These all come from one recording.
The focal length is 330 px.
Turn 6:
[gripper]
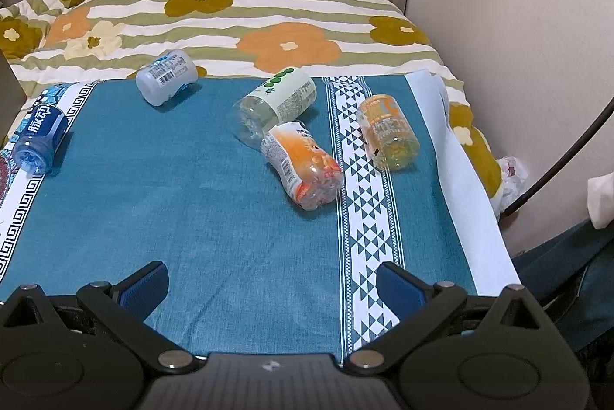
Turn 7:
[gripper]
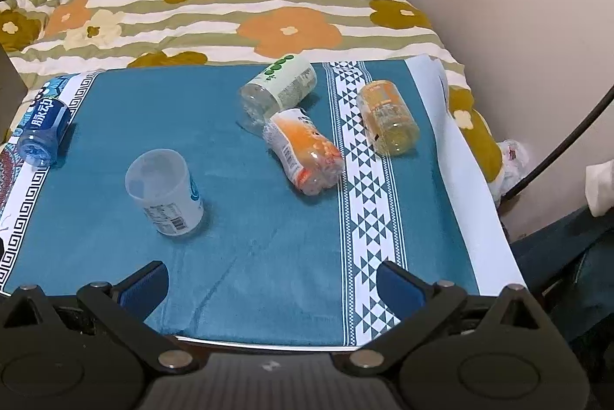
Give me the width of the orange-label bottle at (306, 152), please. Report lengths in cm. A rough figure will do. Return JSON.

{"result_cm": 5}

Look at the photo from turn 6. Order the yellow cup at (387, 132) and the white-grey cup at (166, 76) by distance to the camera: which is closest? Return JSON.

{"result": "yellow cup"}

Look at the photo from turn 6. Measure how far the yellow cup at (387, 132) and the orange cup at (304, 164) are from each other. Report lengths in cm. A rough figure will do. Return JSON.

{"result_cm": 11}

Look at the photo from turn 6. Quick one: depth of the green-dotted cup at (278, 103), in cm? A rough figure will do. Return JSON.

{"result_cm": 36}

